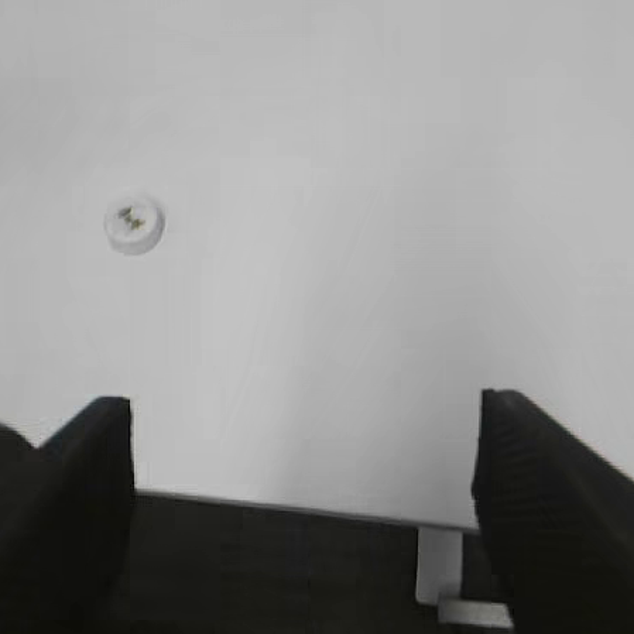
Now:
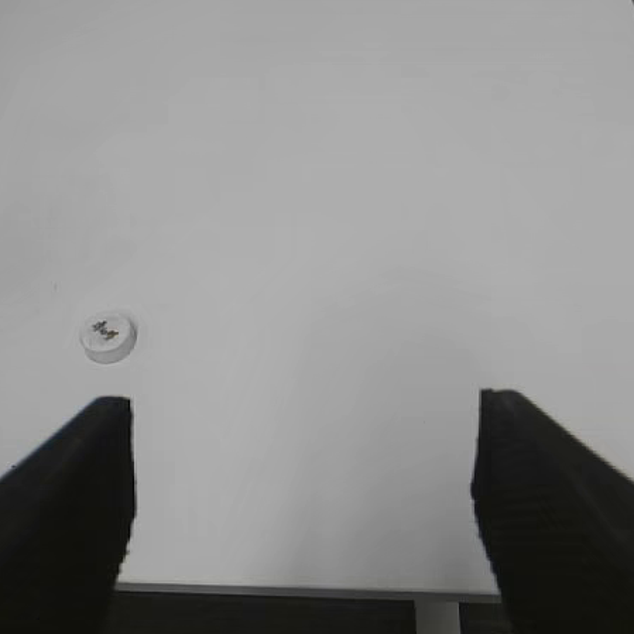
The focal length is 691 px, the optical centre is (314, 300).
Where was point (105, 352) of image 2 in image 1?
[129, 243]
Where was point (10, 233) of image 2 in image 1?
[29, 95]
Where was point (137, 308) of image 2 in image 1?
[163, 194]
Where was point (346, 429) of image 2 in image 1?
[370, 350]
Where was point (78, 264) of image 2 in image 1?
[101, 139]
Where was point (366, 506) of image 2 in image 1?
[382, 431]
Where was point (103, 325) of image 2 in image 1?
[128, 212]
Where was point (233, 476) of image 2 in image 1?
[250, 386]
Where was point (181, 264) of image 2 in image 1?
[211, 150]
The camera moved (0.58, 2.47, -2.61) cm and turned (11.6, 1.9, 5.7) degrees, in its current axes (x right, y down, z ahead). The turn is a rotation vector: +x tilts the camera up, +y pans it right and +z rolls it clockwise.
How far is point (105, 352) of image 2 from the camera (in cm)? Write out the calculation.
In image 1: (129, 243)
Lens distortion: small
Without the rotation = (129, 243) rotated by (-11.6, -1.9, -5.7) degrees = (105, 404)
Disparity in y = 404 - 352 = 52 px
Pixels from centre = 404 - 300 = 104 px
Depth = (focal length * move down - pixels from centre * move ahead) / disparity = (691 * 2.47 - 104 * (-2.61)) / 52 = (1706.77 - (-271.44)) / 52 = 1978.21 / 52 = 38.0 cm
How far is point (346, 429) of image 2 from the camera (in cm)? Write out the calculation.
In image 1: (370, 350)
Lens distortion: small
Without the rotation = (370, 350) rotated by (-11.6, -1.9, -5.7) degrees = (360, 489)
Disparity in y = 489 - 429 = 60 px
Pixels from centre = 489 - 300 = 189 px
Depth = (focal length * move down - pixels from centre * move ahead) / disparity = (691 * 2.47 - 189 * (-2.61)) / 60 = (1706.77 - (-493.29)) / 60 = 2200.06 / 60 = 36.7 cm
